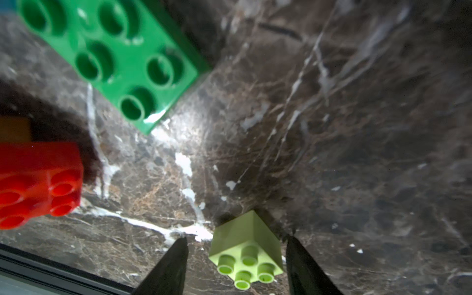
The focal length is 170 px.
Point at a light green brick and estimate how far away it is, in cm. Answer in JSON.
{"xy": [245, 245], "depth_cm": 8.7}
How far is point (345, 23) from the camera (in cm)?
5.8
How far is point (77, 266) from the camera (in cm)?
15.8
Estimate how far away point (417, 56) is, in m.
0.060
